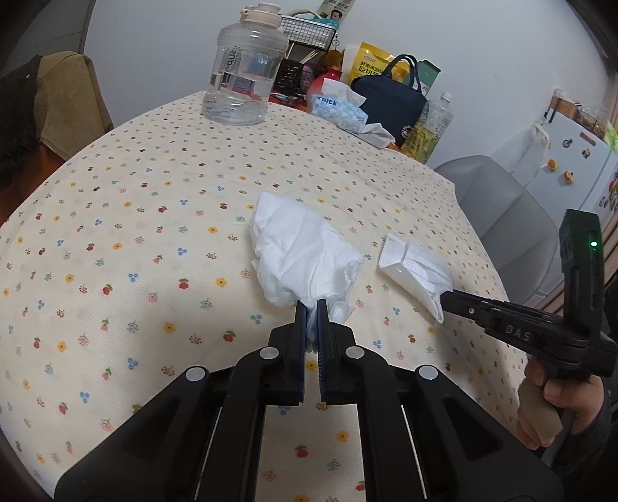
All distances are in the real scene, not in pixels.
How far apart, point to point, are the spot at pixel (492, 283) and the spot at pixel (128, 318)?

About 439 mm, straight-line.

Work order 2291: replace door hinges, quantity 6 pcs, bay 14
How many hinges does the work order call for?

The work order calls for 6 pcs of door hinges.

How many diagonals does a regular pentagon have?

Five diagonals

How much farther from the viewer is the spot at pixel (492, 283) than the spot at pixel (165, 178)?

89 mm more distance.

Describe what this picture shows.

Black robot grippers reach over a table with a patterned cloth, one holding a crumpled white tissue and another, gripped by a person's hand, near a second piece of white tissue, with household items at the back.

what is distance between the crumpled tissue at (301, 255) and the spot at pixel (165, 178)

I get 172 mm.

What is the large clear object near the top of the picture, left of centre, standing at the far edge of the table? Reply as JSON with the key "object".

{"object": "plastic water jug"}

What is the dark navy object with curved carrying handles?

A handbag

